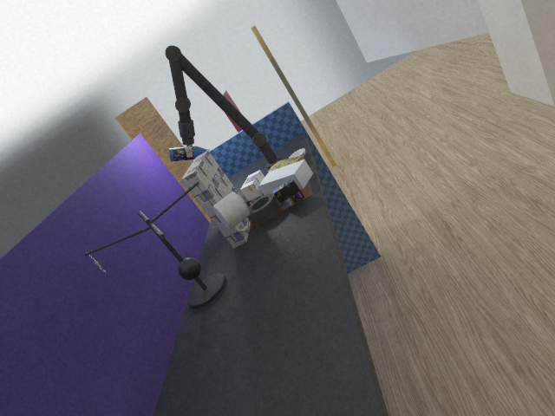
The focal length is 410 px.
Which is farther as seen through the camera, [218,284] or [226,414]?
[218,284]

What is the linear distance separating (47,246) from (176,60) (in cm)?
86.5

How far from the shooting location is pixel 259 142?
5.850 feet

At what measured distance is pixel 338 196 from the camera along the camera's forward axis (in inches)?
88.47

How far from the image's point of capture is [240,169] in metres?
2.173

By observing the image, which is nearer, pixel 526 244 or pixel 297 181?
pixel 297 181

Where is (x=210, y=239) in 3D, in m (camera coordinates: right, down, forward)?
(-0.263, 0.124, 1.602)

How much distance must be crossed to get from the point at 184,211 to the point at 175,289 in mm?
544

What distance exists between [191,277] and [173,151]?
868 mm

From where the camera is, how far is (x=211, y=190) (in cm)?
132.8

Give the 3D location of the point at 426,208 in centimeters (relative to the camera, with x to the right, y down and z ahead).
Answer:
(92.8, 0.3, 255.9)

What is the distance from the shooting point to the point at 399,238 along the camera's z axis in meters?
2.461

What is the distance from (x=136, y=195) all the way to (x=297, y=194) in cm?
75.5

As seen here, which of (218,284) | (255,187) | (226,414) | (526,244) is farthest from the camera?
(526,244)

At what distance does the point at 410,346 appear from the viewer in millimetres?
1797

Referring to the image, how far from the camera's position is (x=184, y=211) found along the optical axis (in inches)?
82.92

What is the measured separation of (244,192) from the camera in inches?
63.14

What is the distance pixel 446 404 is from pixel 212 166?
121.2 cm

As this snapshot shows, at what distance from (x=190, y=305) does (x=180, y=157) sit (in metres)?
0.757

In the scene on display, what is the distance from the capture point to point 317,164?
85.29 inches

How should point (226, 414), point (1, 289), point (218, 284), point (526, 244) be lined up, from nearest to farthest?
1. point (226, 414)
2. point (1, 289)
3. point (218, 284)
4. point (526, 244)

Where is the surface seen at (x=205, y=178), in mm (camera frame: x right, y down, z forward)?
(-234, -94, 1326)

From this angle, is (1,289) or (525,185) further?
(525,185)
